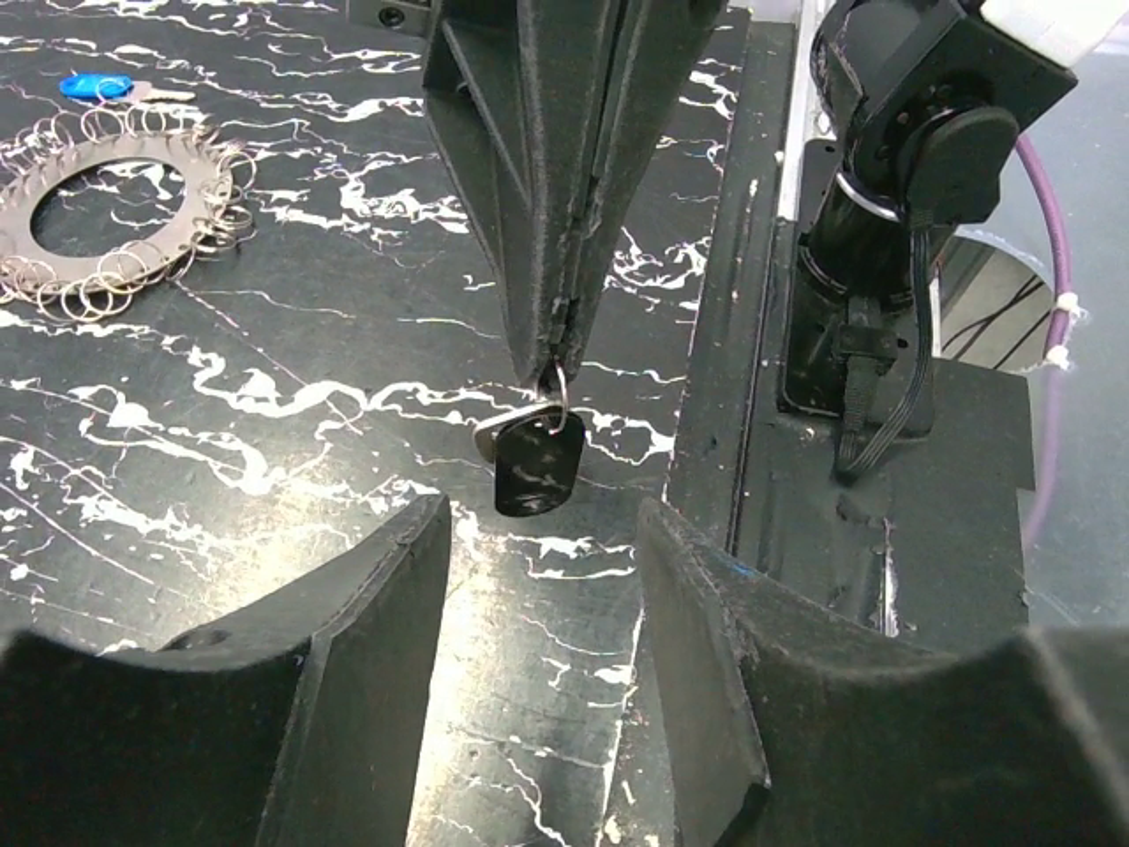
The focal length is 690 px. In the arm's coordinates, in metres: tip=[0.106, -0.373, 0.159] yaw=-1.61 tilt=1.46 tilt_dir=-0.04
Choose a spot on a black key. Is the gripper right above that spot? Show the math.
Black key: pixel (535, 459)
Going straight down, the gripper lands at: (546, 677)
Gap right in the picture ≈ -0.003 m
Gap up in the picture ≈ 0.016 m
Picture right, in the arm's axes = (cos(yaw), sin(yaw)) = (cos(-1.61), sin(-1.61)) = (-0.039, -0.999)
Picture up, in the arm's axes = (-sin(yaw), cos(yaw)) = (0.999, -0.039)
Move = gap right * picture right + gap up * picture up = -0.003 * (-0.039, -0.999) + 0.016 * (0.999, -0.039) = (0.016, 0.002) m
New position = tip + move = (0.106, -0.373) + (0.016, 0.002) = (0.122, -0.371) m
Length of the move = sqrt(0.016^2 + 0.002^2) = 0.016 m
Lined up (within 0.02 m)? 0.016 < 0.02, so yes
